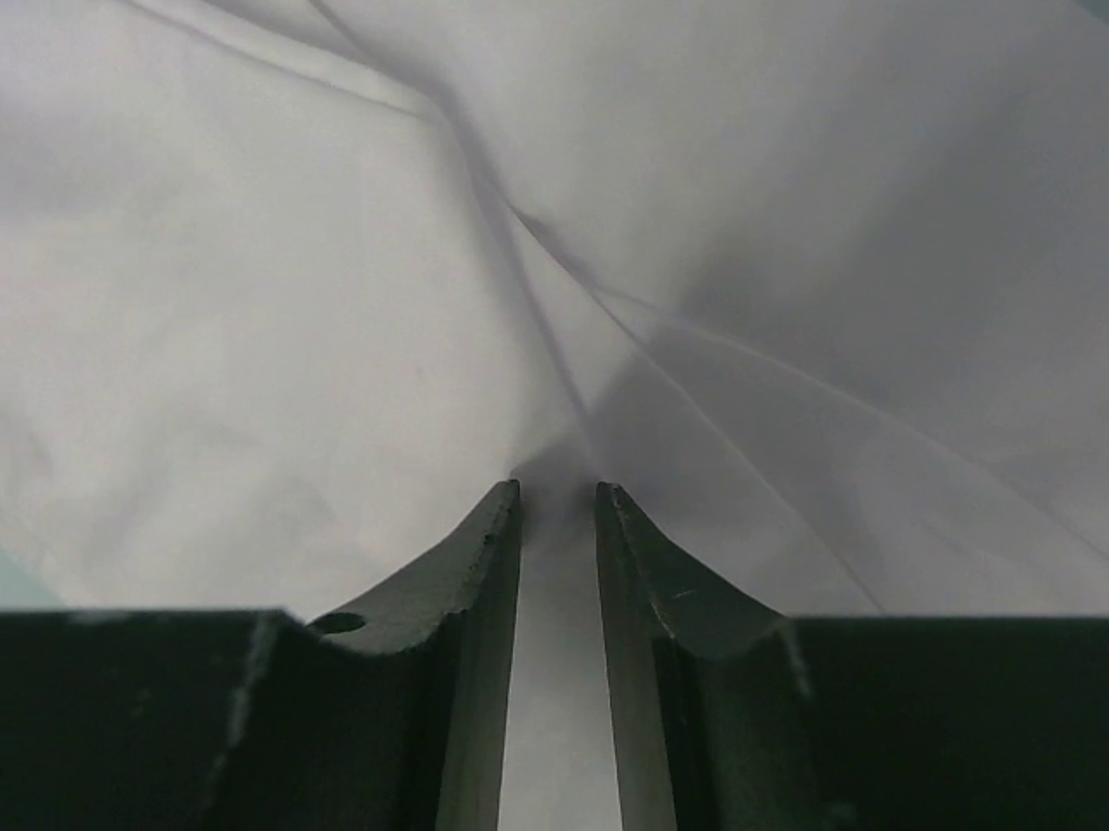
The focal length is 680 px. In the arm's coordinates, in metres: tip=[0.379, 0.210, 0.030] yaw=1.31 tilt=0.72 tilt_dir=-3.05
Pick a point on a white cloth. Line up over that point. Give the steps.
White cloth: at (756, 264)
Spot straight below the gripper: (557, 496)
Offset right in the image ≈ 0.039 m
Offset up in the image ≈ 0.050 m
Image right, in the arm's axes = (cos(yaw), sin(yaw)) = (cos(1.31), sin(1.31)) = (0.258, 0.966)
Image up, in the arm's axes = (-sin(yaw), cos(yaw)) = (-0.966, 0.258)
Move = offset right × image right + offset up × image up = 0.039 × (0.258, 0.966) + 0.050 × (-0.966, 0.258) = (-0.038, 0.051) m
New position = tip + move = (0.379, 0.210) + (-0.038, 0.051) = (0.341, 0.261) m
Distance to move = √((-0.038)² + 0.051²) = 0.064 m
Lined up already (within 0.02 m)? 0.064 ≥ 0.02, so no
